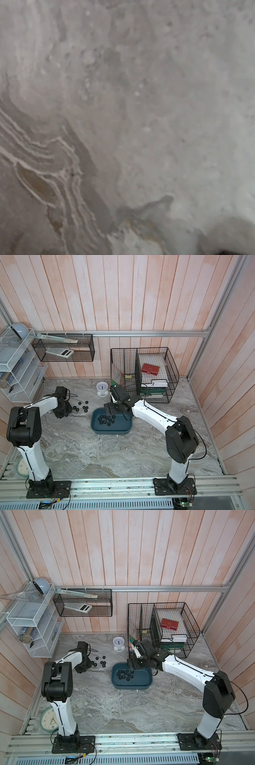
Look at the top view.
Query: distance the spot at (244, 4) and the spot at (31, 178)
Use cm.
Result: 7.8
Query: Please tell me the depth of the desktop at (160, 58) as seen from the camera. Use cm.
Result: 9.6
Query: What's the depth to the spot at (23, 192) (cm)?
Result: 8.4
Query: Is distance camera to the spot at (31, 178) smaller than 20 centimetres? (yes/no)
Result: yes
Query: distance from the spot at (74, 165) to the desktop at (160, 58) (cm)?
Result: 3.9
